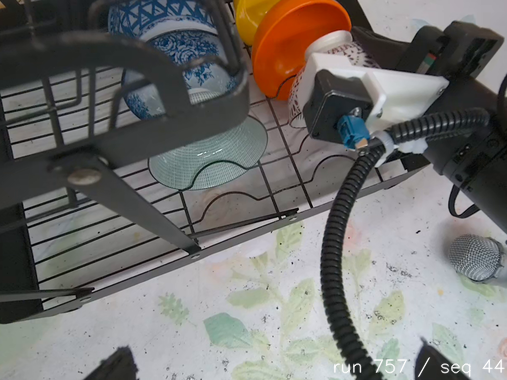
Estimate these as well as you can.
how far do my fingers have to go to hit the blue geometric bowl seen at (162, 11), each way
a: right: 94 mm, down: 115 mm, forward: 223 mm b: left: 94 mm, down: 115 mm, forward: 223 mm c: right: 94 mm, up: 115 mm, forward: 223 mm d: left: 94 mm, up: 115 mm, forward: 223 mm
d
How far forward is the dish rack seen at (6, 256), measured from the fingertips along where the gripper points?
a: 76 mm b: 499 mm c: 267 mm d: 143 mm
d
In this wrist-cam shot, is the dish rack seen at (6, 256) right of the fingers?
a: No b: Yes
a
